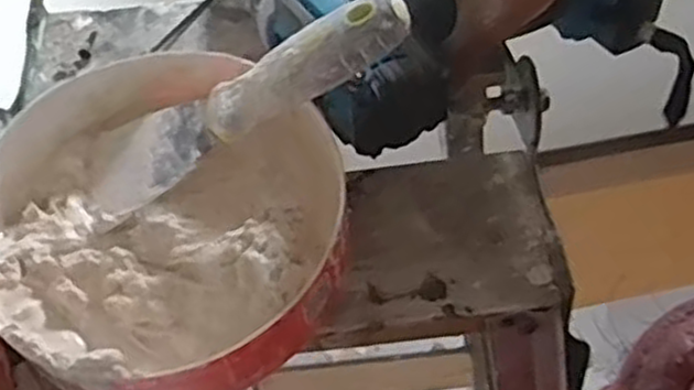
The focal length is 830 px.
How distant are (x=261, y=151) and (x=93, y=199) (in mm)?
90

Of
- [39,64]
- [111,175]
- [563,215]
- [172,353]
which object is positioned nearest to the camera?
[172,353]

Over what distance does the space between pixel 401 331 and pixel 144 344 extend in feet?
0.398

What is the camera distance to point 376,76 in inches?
15.43

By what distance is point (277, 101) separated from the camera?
0.388 metres

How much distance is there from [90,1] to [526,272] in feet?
2.352

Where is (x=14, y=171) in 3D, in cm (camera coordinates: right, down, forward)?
(-16.6, -1.2, 42.1)

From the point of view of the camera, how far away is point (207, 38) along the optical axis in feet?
1.665

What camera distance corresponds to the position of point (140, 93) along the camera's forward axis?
0.449 m

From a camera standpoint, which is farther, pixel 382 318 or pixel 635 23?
pixel 635 23

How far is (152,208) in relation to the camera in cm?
42.8

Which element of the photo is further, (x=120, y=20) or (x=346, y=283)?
(x=120, y=20)

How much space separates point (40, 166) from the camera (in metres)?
0.434

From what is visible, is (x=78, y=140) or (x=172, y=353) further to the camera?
(x=78, y=140)

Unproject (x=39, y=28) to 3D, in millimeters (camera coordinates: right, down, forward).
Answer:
(-186, -101, 510)

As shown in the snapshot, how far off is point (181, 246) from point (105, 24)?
0.177 meters

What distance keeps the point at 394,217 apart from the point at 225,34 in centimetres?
16.6

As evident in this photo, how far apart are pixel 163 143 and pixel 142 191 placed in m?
0.026

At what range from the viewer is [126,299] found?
383 mm

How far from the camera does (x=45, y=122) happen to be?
42.9cm

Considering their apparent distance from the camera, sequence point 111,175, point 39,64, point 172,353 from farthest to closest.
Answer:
point 39,64
point 111,175
point 172,353

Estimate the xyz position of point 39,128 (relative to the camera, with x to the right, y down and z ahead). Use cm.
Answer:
(-15.6, -3.4, 42.7)

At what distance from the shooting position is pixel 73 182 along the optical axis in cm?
43.8
